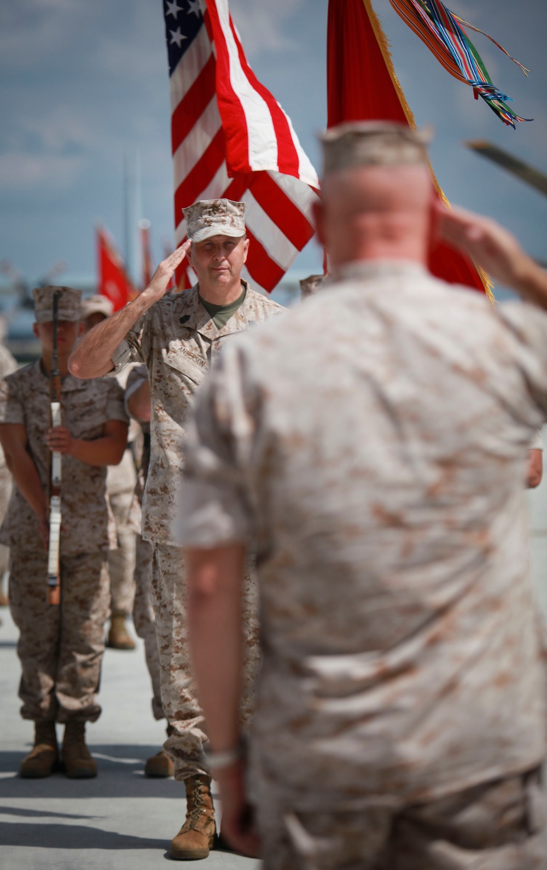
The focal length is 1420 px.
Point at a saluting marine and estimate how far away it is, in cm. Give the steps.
Position in the image: (175, 387)
Edge pixels: (185, 210), (185, 857)
Apparent size = 857 - 210 = 647 px
Real size: about 187.7 cm
Distance = focal length * real size / apparent size = 1420 * 187.7 / 647 = 412.0 cm
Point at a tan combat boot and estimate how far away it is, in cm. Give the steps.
Position in the image: (196, 822)
Edge pixels: (190, 860), (203, 776)
Apparent size = sqrt((203 - 190)^2 + (860 - 776)^2) = 85 px
Real size: about 24.0 cm
Distance = focal length * real size / apparent size = 1420 * 24.0 / 85 = 400.9 cm
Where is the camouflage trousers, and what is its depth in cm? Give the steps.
Position in the image: (180, 659)
Edge pixels: (176, 547), (199, 772)
Apparent size = sqrt((199 - 176)^2 + (772 - 547)^2) = 226 px
Real size: about 64.6 cm
Distance = focal length * real size / apparent size = 1420 * 64.6 / 226 = 405.9 cm
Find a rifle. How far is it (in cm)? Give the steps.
Position in the image: (53, 467)
Edge pixels: (53, 603), (56, 292)
Apparent size = sqrt((56 - 53)^2 + (603 - 292)^2) = 311 px
Real size: about 104.3 cm
Distance = focal length * real size / apparent size = 1420 * 104.3 / 311 = 476.2 cm
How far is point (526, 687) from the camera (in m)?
2.473
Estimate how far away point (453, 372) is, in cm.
244.7
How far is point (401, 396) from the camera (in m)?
2.433
